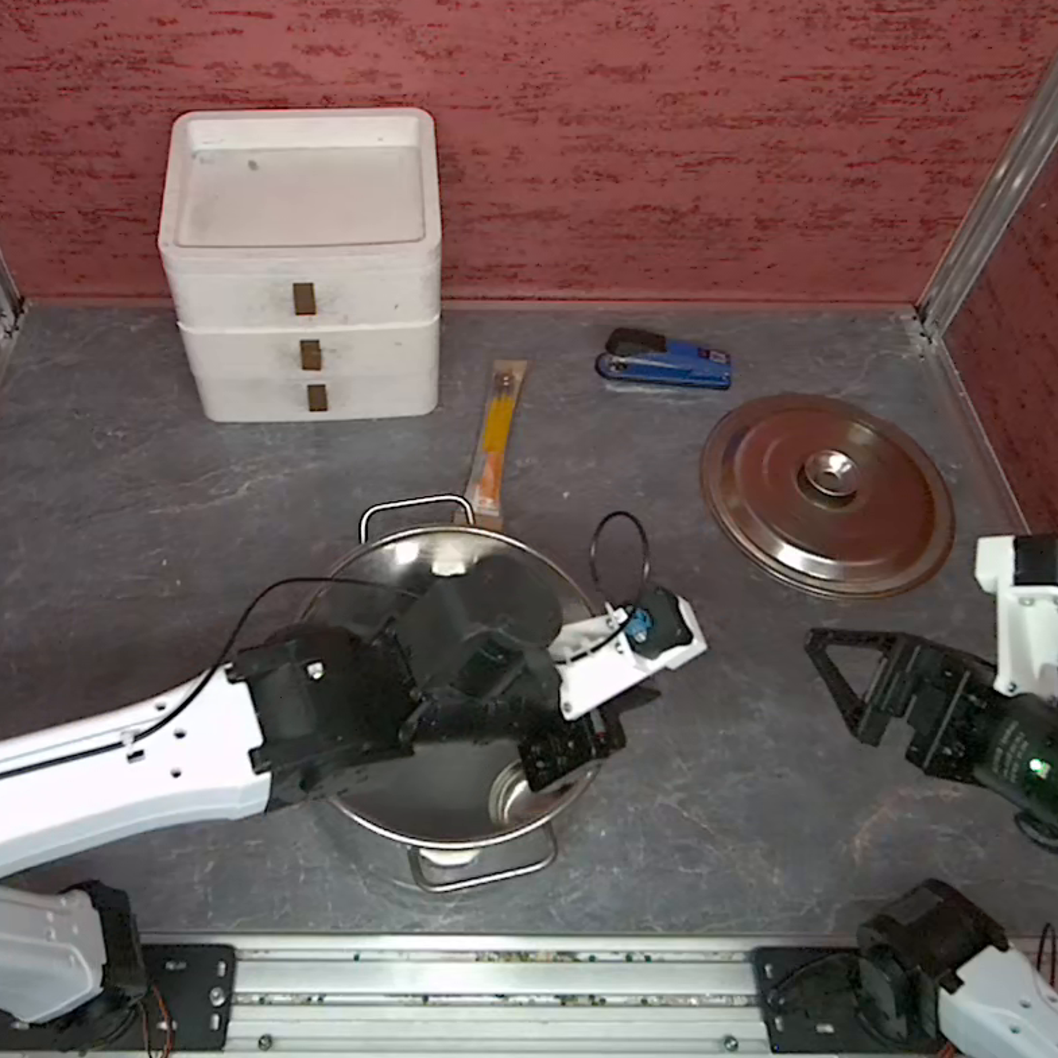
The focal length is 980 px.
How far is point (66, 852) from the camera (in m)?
0.455
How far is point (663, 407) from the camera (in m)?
1.142
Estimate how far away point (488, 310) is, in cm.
124.0
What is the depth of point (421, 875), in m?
0.667
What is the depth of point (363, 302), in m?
0.981
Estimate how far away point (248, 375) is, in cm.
105.0
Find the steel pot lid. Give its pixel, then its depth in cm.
(829, 496), 103.8 cm
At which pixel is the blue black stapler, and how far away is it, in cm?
(636, 355), 118.6 cm
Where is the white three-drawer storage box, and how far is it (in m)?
(301, 251), 0.931 m
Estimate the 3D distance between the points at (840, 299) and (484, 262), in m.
0.471
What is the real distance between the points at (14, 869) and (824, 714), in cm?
72.0
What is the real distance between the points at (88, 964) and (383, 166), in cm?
75.3
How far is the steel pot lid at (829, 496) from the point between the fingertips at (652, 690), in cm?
48.2
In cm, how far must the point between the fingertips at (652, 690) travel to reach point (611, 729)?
9.5
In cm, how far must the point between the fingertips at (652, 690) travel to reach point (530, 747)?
10.4
